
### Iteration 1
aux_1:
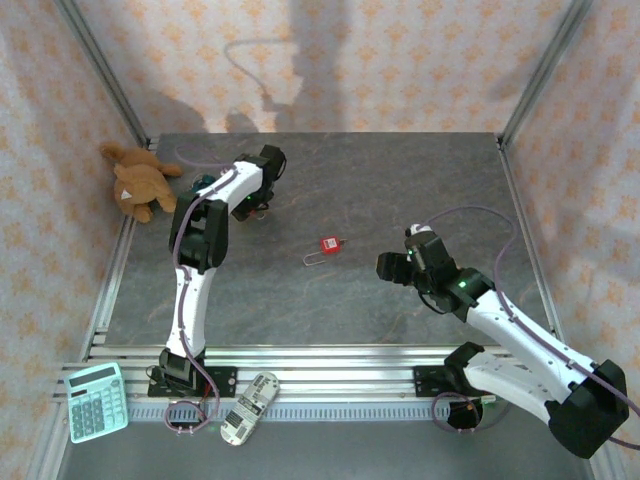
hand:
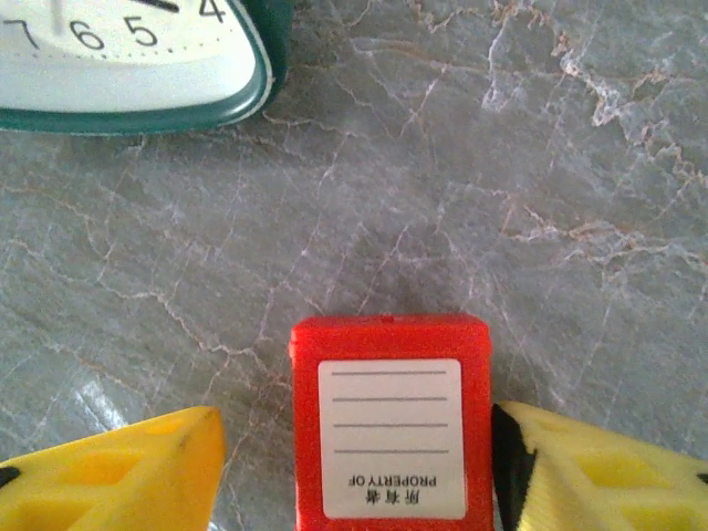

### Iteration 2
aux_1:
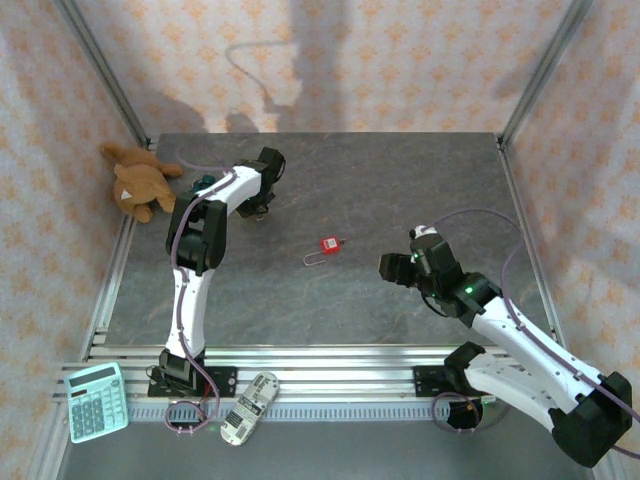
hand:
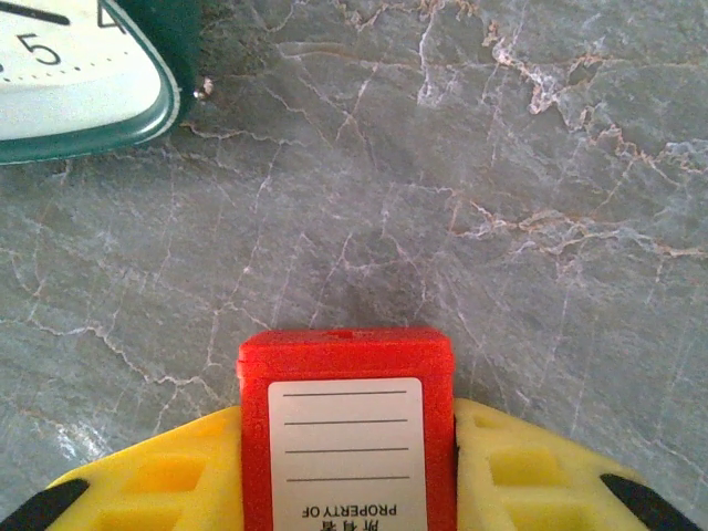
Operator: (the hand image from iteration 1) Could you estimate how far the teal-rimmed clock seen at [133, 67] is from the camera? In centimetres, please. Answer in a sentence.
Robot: The teal-rimmed clock seen at [133, 67] appears at a camera distance of 8.3 cm.
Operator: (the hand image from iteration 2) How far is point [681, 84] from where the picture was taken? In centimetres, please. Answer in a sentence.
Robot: Point [681, 84] appears at a camera distance of 9.4 cm.
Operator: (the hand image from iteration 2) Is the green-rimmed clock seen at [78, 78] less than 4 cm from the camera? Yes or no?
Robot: No.
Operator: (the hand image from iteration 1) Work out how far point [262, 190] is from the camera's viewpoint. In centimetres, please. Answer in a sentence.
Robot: The distance from the camera to point [262, 190] is 10.5 cm.
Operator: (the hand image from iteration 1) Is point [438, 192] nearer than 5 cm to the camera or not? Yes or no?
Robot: No.
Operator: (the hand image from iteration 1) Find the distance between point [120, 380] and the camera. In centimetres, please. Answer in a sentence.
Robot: As far as I can tell, point [120, 380] is 10.8 cm from the camera.
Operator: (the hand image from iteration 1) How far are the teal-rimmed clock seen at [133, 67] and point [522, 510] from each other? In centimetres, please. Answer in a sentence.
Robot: The actual distance between the teal-rimmed clock seen at [133, 67] and point [522, 510] is close to 10.9 cm.
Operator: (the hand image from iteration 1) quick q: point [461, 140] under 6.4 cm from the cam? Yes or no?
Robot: No.
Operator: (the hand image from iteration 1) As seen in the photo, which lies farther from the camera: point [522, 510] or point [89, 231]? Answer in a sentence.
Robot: Checking point [522, 510] against point [89, 231], the farther from the camera turns out to be point [89, 231].
